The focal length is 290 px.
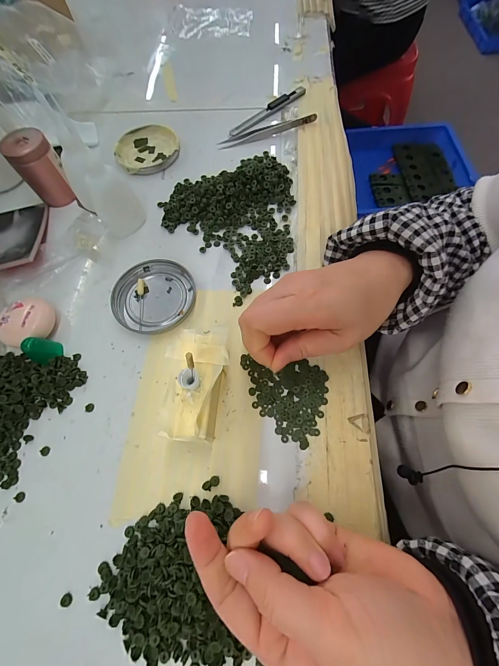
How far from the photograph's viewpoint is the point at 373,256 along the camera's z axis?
0.746 ft

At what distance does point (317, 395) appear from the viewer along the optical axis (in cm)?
23.9

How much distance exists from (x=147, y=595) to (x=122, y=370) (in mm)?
162

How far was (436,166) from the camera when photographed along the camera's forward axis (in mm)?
935

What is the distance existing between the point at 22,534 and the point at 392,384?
35.6cm

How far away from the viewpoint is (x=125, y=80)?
0.445 metres

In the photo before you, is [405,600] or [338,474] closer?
[405,600]

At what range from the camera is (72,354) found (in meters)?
0.265

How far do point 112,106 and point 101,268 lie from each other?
28.6 cm

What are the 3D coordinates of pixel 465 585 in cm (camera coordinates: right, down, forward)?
(11.4, 13.3, 15.1)

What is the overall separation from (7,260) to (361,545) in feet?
1.238

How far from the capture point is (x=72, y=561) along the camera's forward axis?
0.671 feet

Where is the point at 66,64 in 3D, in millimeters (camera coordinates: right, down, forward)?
(-256, -375, 401)

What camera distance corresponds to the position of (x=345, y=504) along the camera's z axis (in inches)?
8.21

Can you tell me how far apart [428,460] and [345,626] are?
187mm

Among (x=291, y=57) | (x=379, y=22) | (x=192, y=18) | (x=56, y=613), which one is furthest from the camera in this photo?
(x=379, y=22)

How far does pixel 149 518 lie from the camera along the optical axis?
210 millimetres

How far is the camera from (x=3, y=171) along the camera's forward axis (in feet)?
1.081

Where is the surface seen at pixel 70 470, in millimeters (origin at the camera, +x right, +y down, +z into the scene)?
(-142, 109, 228)

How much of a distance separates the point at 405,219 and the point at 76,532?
331 millimetres

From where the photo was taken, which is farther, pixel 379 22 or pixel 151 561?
pixel 379 22

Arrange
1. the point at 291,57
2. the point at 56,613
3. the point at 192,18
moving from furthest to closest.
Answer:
the point at 192,18, the point at 291,57, the point at 56,613

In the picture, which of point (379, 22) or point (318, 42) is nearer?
point (318, 42)
